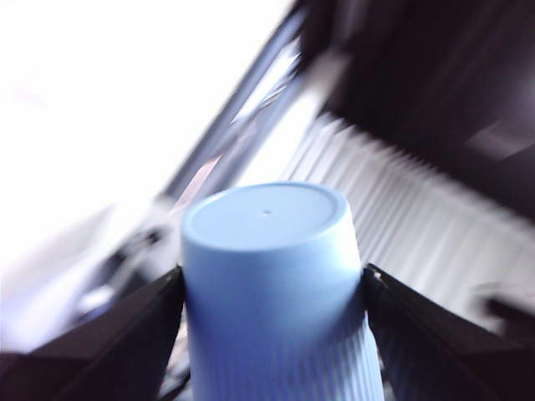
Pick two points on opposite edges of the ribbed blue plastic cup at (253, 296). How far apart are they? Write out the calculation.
True size ≈ 5.4 cm
Opposite edges: (186, 302), (360, 289)
Apparent size = √((360 − 186)² + (302 − 289)²) = 174 px
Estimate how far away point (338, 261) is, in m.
0.11
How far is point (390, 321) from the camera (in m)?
0.11
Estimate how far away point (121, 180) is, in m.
1.29
